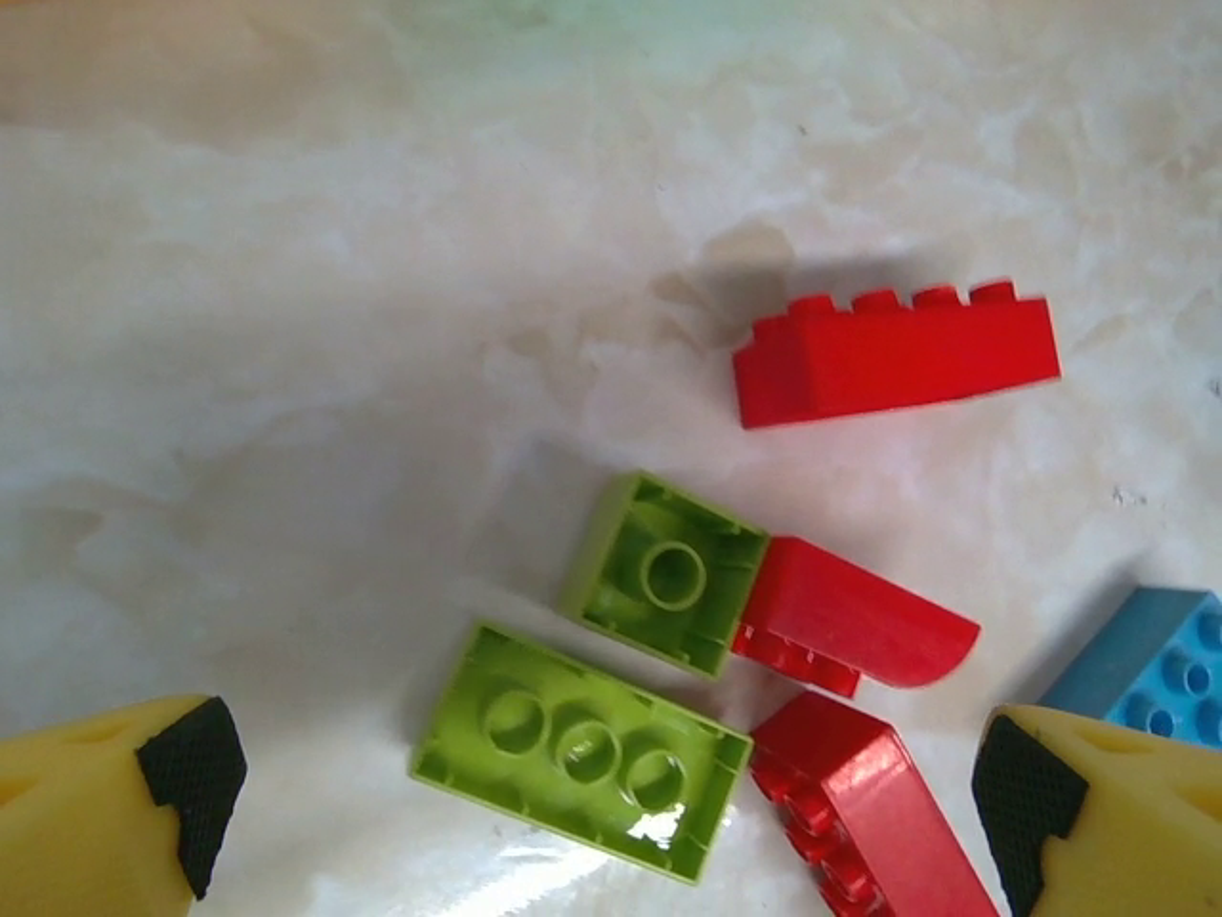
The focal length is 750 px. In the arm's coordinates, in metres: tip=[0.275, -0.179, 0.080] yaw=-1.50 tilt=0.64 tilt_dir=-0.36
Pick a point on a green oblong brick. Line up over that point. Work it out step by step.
Green oblong brick: at (583, 751)
Where the gripper would land: (514, 670)
Offset right in the picture ~ 0.015 m
Offset up in the picture ~ -0.016 m
Picture right, in the arm's axes = (cos(yaw), sin(yaw)) = (cos(-1.50), sin(-1.50)) = (0.071, -0.997)
Picture up, in the arm's axes = (-sin(yaw), cos(yaw)) = (0.997, 0.071)
Move = offset right * picture right + offset up * picture up = 0.015 * (0.071, -0.997) + (-0.016) * (0.997, 0.071) = (-0.015, -0.016) m
New position = tip + move = (0.275, -0.179) + (-0.015, -0.016) = (0.260, -0.195) m
Length of the move = sqrt((-0.015)**2 + (-0.016)**2) = 0.022 m
Lined up before the move (within 0.02 m)? 0.022 >= 0.02, so no
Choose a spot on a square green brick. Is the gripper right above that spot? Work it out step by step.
Square green brick: at (665, 572)
Where the gripper would land: (514, 670)
Offset right in the picture ~ 0.028 m
Offset up in the picture ~ 0.020 m
Picture right, in the arm's axes = (cos(yaw), sin(yaw)) = (cos(-1.50), sin(-1.50)) = (0.071, -0.997)
Picture up, in the arm's axes = (-sin(yaw), cos(yaw)) = (0.997, 0.071)
Move = offset right * picture right + offset up * picture up = 0.028 * (0.071, -0.997) + 0.020 * (0.997, 0.071) = (0.022, -0.026) m
New position = tip + move = (0.275, -0.179) + (0.022, -0.026) = (0.297, -0.205) m
Length of the move = sqrt(0.022**2 + (-0.026)**2) = 0.034 m
Lined up (within 0.02 m)? 0.034 >= 0.02, so no
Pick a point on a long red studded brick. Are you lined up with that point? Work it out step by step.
Long red studded brick: at (900, 352)
Where the gripper would land: (514, 670)
Offset right in the picture ~ 0.074 m
Offset up in the picture ~ 0.065 m
Picture right, in the arm's axes = (cos(yaw), sin(yaw)) = (cos(-1.50), sin(-1.50)) = (0.071, -0.997)
Picture up, in the arm's axes = (-sin(yaw), cos(yaw)) = (0.997, 0.071)
Move = offset right * picture right + offset up * picture up = 0.074 * (0.071, -0.997) + 0.065 * (0.997, 0.071) = (0.070, -0.069) m
New position = tip + move = (0.275, -0.179) + (0.070, -0.069) = (0.345, -0.248) m
Length of the move = sqrt(0.070**2 + (-0.069)**2) = 0.098 m
Lined up (within 0.02 m)? 0.098 >= 0.02, so no
